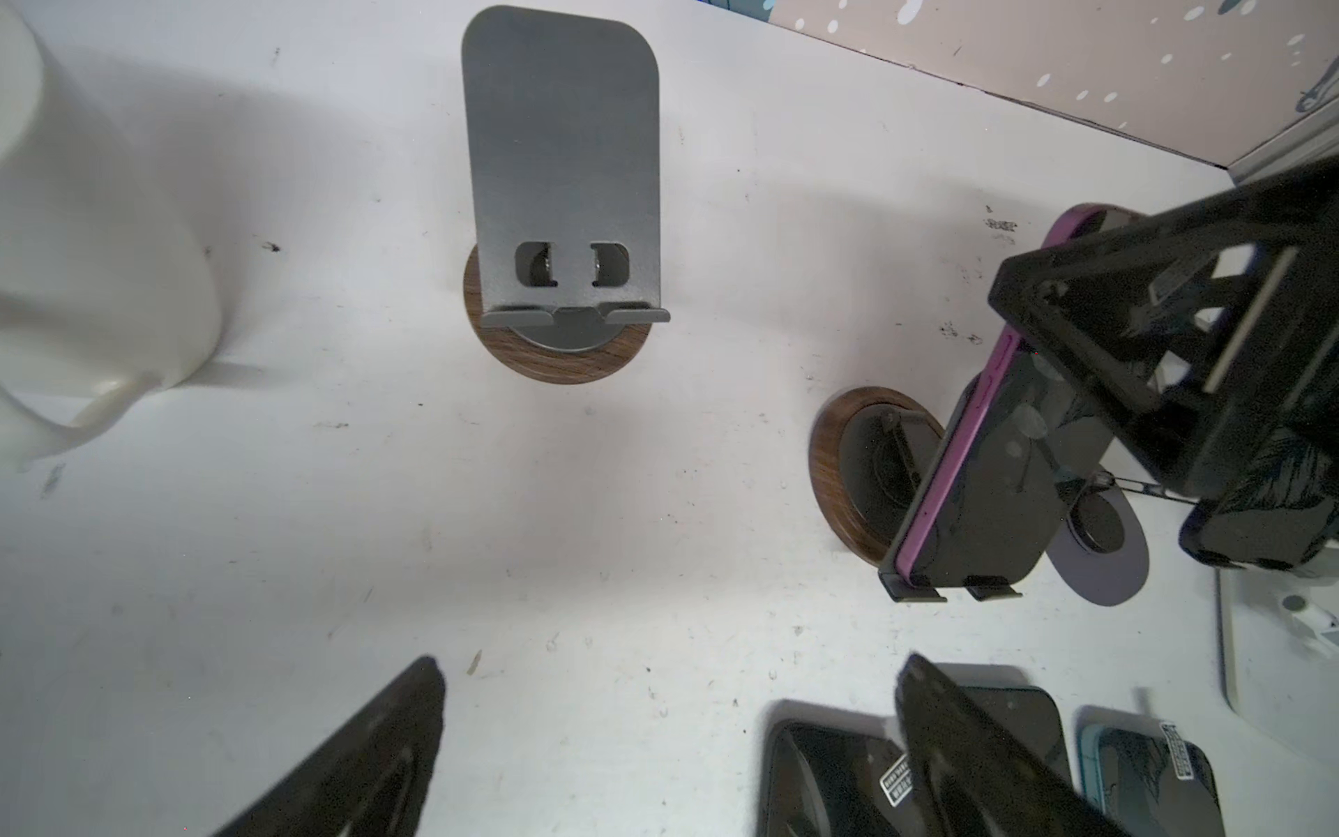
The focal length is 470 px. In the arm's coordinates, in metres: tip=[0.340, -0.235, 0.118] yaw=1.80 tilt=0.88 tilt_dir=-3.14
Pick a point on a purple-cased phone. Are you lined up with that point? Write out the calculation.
Purple-cased phone: pixel (1067, 224)
Where the gripper would land if lowered vertically: (591, 647)
Error right in the image ≈ 0.126 m
Error up in the image ≈ 0.116 m
Image right, in the arm's axes = (cos(yaw), sin(yaw)) = (cos(1.80), sin(1.80)) = (-0.227, 0.974)
Image up, in the arm's axes = (-sin(yaw), cos(yaw)) = (-0.974, -0.227)
Move = error right × image right + error up × image up = 0.126 × (-0.227, 0.974) + 0.116 × (-0.974, -0.227) = (-0.142, 0.096) m
Target = tip + move = (0.340, -0.235) + (-0.142, 0.096) = (0.198, -0.139) m
Length of the move = √((-0.142)² + 0.096²) = 0.171 m
Lined up (within 0.02 m)? 0.171 ≥ 0.02, so no
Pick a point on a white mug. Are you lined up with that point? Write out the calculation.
White mug: pixel (109, 298)
Where the gripper would land if lowered vertically: (591, 647)
Error right in the image ≈ -0.150 m
Error up in the image ≈ 0.091 m
Image right, in the arm's axes = (cos(yaw), sin(yaw)) = (cos(1.80), sin(1.80)) = (-0.227, 0.974)
Image up, in the arm's axes = (-sin(yaw), cos(yaw)) = (-0.974, -0.227)
Move = error right × image right + error up × image up = -0.150 × (-0.227, 0.974) + 0.091 × (-0.974, -0.227) = (-0.055, -0.167) m
Target = tip + move = (0.340, -0.235) + (-0.055, -0.167) = (0.285, -0.402) m
Length of the move = √((-0.055)² + (-0.167)²) = 0.176 m
Lined up (within 0.02 m)? 0.176 ≥ 0.02, so no
